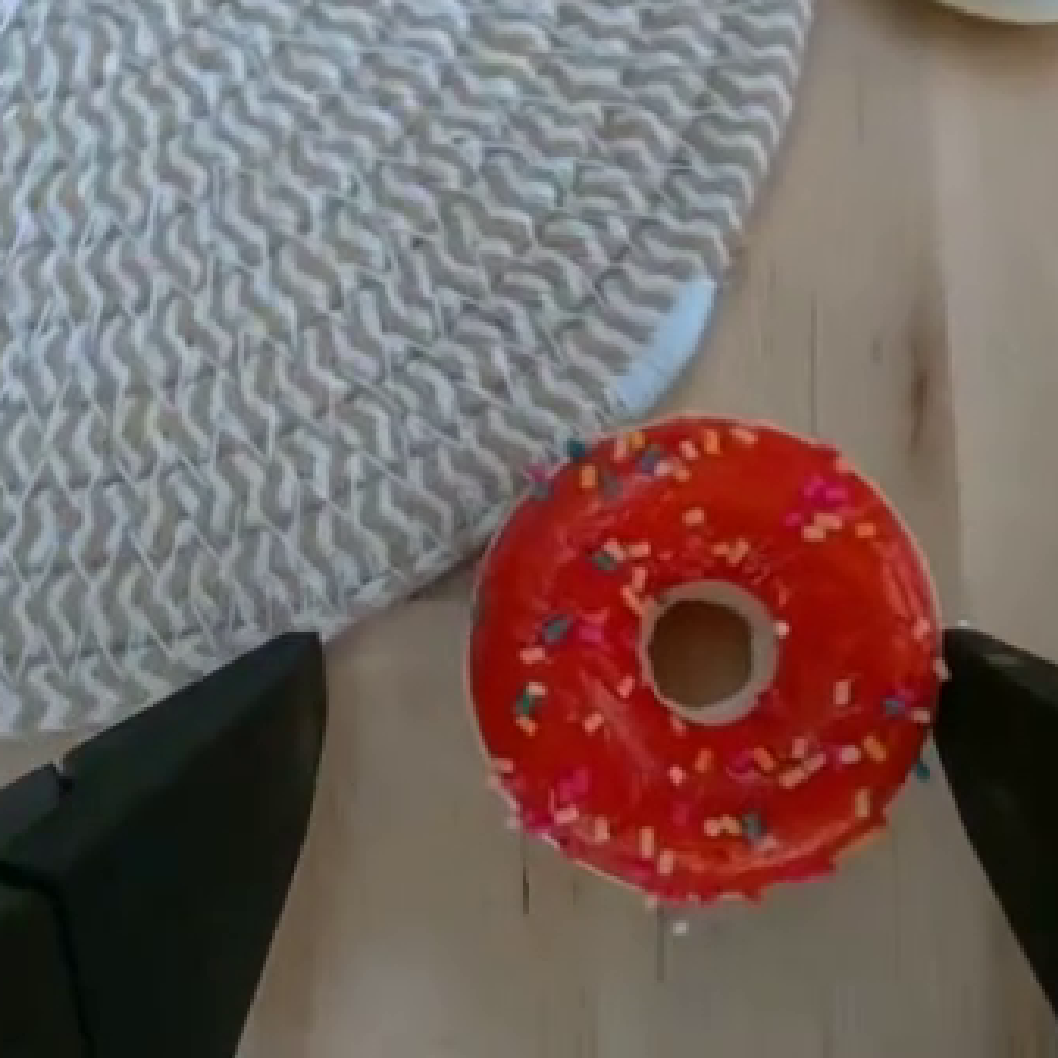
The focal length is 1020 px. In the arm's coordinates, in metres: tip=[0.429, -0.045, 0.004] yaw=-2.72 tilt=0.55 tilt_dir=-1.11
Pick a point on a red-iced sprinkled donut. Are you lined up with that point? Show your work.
Red-iced sprinkled donut: pixel (708, 658)
Going straight down, the gripper lands at: (647, 671)
Offset right in the picture ≈ 0.008 m
Offset up in the picture ≈ 0.002 m
Picture right, in the arm's axes = (cos(yaw), sin(yaw)) = (cos(-2.72), sin(-2.72)) = (-0.912, -0.409)
Picture up, in the arm's axes = (-sin(yaw), cos(yaw)) = (0.409, -0.912)
Move = offset right × picture right + offset up × picture up = 0.008 × (-0.912, -0.409) + 0.002 × (0.409, -0.912) = (-0.006, -0.005) m
Target = tip + move = (0.429, -0.045) + (-0.006, -0.005) = (0.423, -0.050) m
Distance to move = √((-0.006)² + (-0.005)²) = 0.008 m
Lined up (within 0.02 m)? 0.008 < 0.02, so yes
